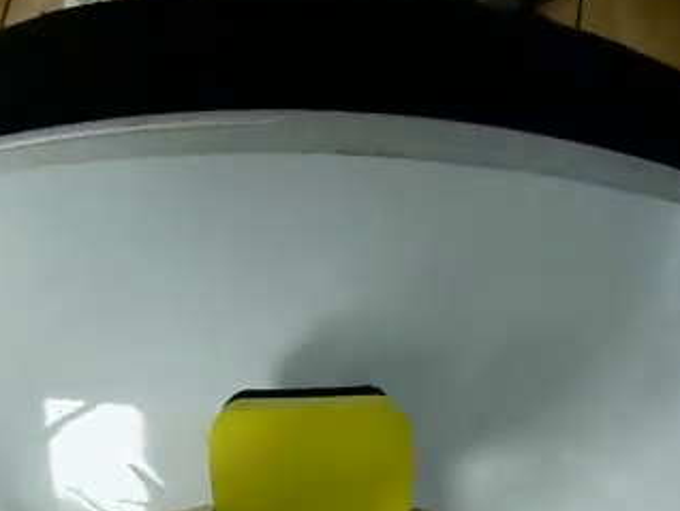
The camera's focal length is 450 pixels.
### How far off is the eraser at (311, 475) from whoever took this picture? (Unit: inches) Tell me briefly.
The estimated depth of the eraser at (311, 475) from the camera is 3.4in.

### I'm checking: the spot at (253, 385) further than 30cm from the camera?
no

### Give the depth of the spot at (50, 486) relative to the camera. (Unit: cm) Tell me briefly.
From the viewpoint of this photo, the spot at (50, 486) is 13.3cm away.

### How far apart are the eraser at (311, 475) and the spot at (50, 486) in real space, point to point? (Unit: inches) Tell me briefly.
From the eraser at (311, 475) to the spot at (50, 486) it is 4.9in.

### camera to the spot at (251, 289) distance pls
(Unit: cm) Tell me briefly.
The camera is separated from the spot at (251, 289) by 14.9cm.

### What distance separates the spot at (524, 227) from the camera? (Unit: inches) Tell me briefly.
In this image, the depth of the spot at (524, 227) is roughly 6.2in.

